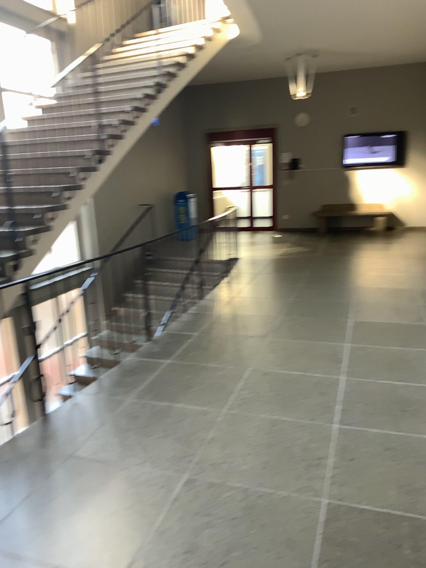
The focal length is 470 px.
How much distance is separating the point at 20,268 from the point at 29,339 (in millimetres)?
958

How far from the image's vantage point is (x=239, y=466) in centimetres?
246

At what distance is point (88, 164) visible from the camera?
15.5 ft

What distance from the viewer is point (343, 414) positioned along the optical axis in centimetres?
291

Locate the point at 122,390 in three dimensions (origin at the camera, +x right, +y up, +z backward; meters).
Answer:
(-0.66, -0.77, -3.38)

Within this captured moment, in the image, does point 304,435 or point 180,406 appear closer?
point 304,435

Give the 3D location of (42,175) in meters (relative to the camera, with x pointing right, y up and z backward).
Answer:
(-1.67, 1.04, -4.58)

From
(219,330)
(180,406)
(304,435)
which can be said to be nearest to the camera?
(304,435)

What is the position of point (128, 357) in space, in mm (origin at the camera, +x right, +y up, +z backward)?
(-708, -623, -3924)

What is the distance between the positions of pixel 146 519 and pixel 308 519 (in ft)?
2.36

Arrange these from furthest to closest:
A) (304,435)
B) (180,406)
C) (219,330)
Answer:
(219,330) → (180,406) → (304,435)

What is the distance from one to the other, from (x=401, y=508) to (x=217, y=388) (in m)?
1.50

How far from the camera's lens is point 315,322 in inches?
184

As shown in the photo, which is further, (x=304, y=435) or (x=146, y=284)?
(x=146, y=284)

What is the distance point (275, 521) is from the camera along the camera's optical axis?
2066 mm

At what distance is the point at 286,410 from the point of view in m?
3.00

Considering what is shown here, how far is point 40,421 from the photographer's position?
2.99 meters

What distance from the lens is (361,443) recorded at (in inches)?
102

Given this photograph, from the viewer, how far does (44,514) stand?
7.12 ft

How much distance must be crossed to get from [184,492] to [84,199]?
326cm

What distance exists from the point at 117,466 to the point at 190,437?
1.49ft

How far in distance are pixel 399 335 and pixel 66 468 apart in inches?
119
